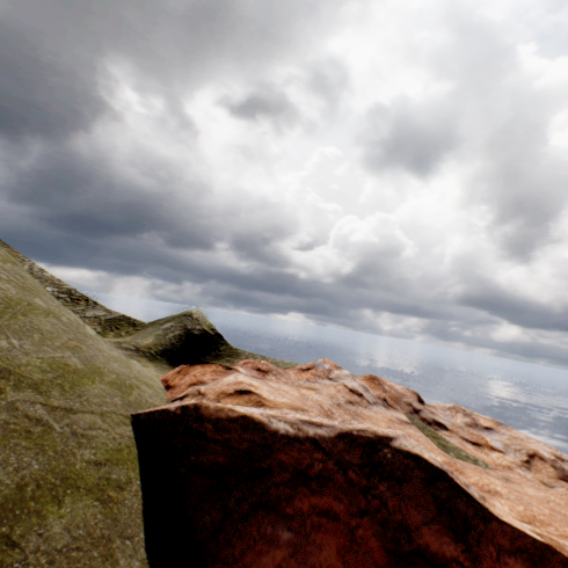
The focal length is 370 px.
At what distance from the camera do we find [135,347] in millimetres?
30648

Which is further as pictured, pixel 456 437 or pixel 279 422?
pixel 456 437

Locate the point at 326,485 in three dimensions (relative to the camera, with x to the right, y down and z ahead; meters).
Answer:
(1.48, 6.84, 12.52)

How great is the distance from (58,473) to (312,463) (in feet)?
24.5

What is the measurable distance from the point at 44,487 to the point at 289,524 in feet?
22.9

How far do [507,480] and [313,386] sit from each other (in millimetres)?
15112

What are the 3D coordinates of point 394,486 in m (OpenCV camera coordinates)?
(3.76, 6.83, 12.22)

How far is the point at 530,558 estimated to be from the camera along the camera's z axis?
10880 mm

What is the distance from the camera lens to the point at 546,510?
1771 centimetres

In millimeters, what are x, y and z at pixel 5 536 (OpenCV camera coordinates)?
(-6136, 5631, 8902)

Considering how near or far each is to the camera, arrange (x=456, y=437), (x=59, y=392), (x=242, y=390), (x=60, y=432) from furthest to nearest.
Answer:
(x=456, y=437) > (x=242, y=390) > (x=59, y=392) > (x=60, y=432)

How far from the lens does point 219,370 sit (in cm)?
1977

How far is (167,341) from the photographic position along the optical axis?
109ft

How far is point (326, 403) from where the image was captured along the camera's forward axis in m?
20.1

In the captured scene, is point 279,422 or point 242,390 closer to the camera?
point 279,422

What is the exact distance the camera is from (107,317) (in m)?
39.9

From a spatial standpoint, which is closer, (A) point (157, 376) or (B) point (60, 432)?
(B) point (60, 432)

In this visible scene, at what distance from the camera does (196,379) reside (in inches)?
728

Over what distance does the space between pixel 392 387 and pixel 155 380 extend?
19.5 meters

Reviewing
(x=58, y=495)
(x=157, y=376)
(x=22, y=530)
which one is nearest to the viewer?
(x=22, y=530)

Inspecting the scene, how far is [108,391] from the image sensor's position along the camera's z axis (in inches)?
566

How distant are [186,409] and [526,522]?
1348cm

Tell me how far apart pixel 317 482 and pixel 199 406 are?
490 centimetres
